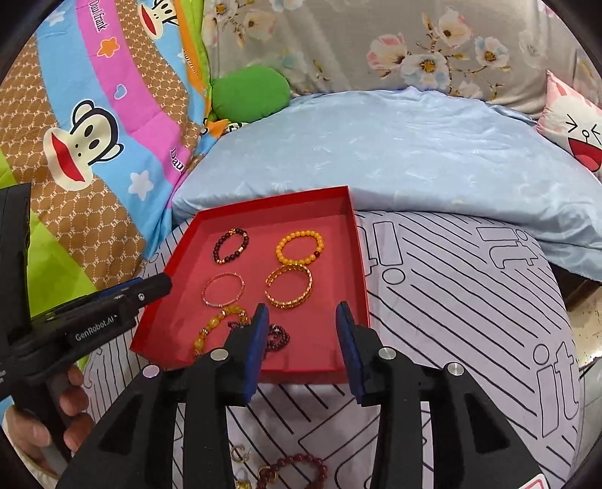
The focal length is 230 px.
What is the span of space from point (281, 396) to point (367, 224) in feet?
0.782

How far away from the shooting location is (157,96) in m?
0.417

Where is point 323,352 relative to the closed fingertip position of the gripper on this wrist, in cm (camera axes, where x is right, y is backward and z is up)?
(1.9, -7.3, -5.5)

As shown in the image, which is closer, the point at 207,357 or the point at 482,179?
the point at 207,357

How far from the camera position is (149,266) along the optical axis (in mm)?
362

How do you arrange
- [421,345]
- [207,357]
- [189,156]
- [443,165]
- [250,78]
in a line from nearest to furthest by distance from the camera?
[207,357] → [421,345] → [443,165] → [189,156] → [250,78]

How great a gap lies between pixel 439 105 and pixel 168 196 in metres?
0.915

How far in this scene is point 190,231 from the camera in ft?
1.071

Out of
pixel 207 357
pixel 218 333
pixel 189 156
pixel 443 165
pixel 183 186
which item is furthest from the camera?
pixel 189 156

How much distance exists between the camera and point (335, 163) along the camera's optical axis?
1.290 feet

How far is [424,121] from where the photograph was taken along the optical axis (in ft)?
1.675

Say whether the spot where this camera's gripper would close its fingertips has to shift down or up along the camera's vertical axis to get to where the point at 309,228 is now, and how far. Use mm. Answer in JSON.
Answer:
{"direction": "up", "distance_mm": 71}

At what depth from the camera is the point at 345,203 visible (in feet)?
1.054

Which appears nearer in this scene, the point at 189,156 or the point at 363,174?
the point at 363,174

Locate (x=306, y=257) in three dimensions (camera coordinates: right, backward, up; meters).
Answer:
(0.006, -0.293, -0.005)

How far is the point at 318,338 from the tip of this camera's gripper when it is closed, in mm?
97

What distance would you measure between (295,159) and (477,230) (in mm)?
349

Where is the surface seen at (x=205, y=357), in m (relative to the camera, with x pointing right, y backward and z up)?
(-0.035, -0.074, -0.038)

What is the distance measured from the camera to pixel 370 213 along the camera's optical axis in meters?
0.329

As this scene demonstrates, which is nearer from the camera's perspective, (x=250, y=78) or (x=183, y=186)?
(x=183, y=186)

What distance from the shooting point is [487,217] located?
266 millimetres

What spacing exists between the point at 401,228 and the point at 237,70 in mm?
1012

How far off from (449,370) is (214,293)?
0.901 feet

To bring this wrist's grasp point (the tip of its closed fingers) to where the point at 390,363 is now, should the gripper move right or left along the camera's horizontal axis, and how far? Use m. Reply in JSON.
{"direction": "right", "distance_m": 0.030}

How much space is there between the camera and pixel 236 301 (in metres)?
0.267

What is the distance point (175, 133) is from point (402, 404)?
0.634 metres

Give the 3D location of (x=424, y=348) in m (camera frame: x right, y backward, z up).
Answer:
(0.112, -0.180, -0.087)
